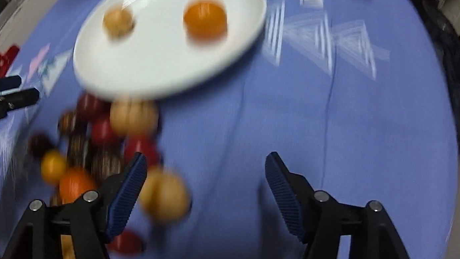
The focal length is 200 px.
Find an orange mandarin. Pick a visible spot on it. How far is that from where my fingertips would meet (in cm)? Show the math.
Where the fingertips would meet: pixel (207, 160), depth ≈ 12.9 cm
Orange mandarin: pixel (205, 19), depth ≈ 19.1 cm
Ahead = object depth − fingertip depth = 19.1 − 12.9 = 6.2 cm
Right of the fingertips ≈ -0.1 cm
Down from the fingertips ≈ -12.1 cm
Straight-line distance = √(ahead² + right² + down²) = √(6.2² + (-0.1)² + (-12.1)²) = 13.6 cm
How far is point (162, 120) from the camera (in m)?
0.196
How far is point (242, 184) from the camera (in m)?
0.155
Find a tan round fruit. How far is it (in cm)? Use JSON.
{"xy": [118, 22], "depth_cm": 23.1}
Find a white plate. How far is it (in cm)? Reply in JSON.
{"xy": [142, 78], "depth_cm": 21.4}
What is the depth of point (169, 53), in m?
0.226
